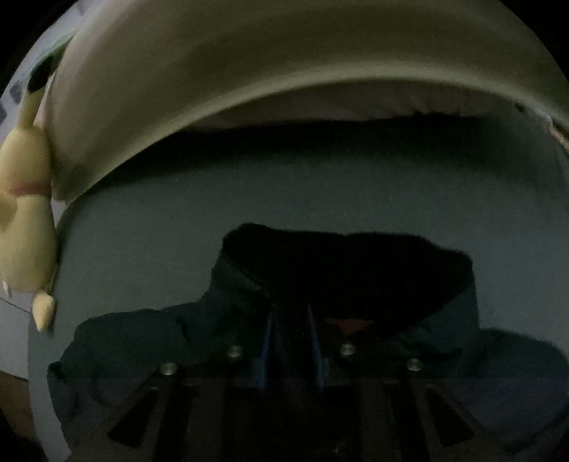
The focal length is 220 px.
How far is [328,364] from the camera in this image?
77 mm

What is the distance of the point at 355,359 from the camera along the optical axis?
0.077 m

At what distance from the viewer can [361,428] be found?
1.89 inches

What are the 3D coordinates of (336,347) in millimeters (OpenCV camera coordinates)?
(21, 40, 84)

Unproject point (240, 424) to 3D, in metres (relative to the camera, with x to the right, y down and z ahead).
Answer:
(-0.015, 0.055, 0.053)

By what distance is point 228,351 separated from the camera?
0.081 m

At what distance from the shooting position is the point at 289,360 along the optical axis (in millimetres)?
91

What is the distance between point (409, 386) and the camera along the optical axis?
0.061 meters

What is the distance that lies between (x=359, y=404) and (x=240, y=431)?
4.0 cm

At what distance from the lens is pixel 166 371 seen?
6.9cm

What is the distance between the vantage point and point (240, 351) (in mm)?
82

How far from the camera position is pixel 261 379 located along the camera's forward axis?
0.072 m

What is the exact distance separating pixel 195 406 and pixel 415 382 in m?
0.080

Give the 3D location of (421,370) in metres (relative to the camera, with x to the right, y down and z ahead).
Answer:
(0.053, 0.047, 0.066)
